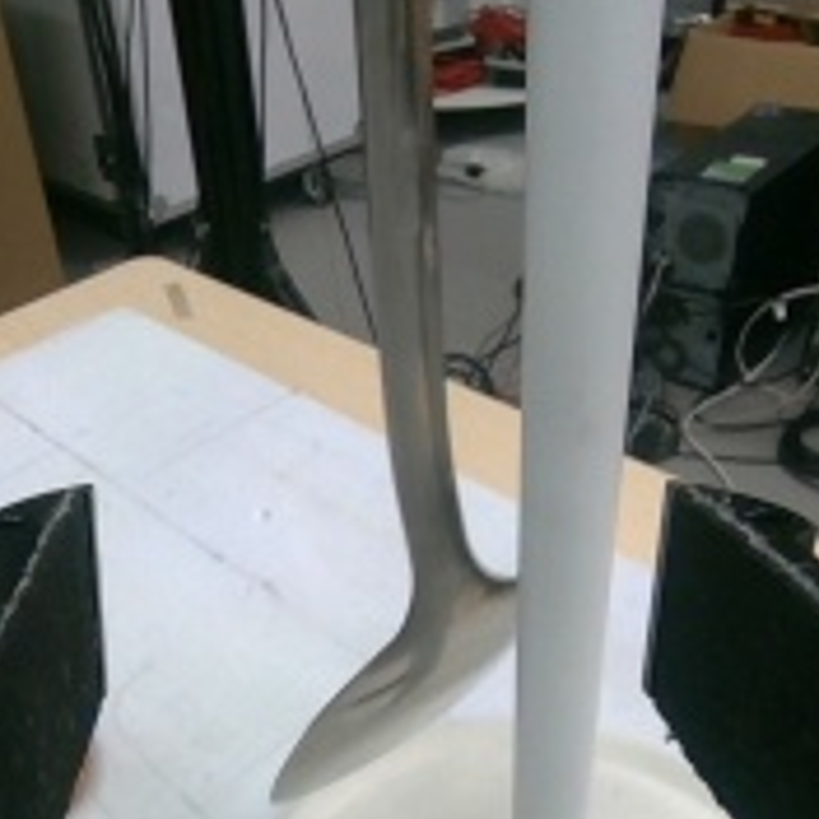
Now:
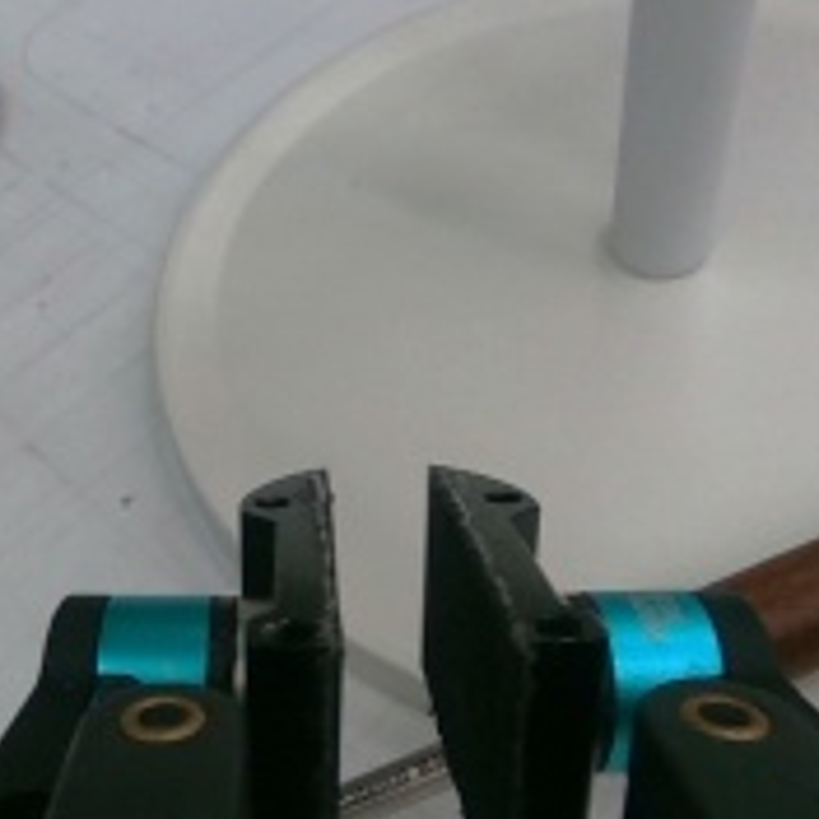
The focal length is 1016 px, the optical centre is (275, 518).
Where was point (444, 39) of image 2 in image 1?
[408, 768]
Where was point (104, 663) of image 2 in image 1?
on the gripper
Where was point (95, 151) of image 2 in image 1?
[165, 813]
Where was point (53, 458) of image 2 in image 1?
out of view
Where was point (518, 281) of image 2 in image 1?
out of view
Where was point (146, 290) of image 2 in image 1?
out of view
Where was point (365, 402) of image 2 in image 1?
out of view
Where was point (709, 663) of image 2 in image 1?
on the gripper
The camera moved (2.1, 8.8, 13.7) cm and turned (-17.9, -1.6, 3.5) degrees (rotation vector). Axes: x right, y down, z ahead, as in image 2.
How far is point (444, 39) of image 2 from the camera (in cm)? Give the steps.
Match in image 1: (408, 768)
Lens distortion: small
Without the rotation = (408, 768) rotated by (17.9, 1.6, -3.5) degrees = (439, 437)
Shift in y = 437 − 39 = 398 px
Pixels from centre = 437 − 518 = -81 px
Depth = (focal length × move down − pixels from centre × move ahead) / shift = (1016 × 8.8 − (-81) × 13.7) / 398 = (8940.8 − (-1109.7)) / 398 = 10050.5 / 398 = 25.3 cm
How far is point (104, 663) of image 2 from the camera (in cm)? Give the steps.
Match in image 1: it moves with the camera, so can't triangulate
Depth ≈ 8.3 cm
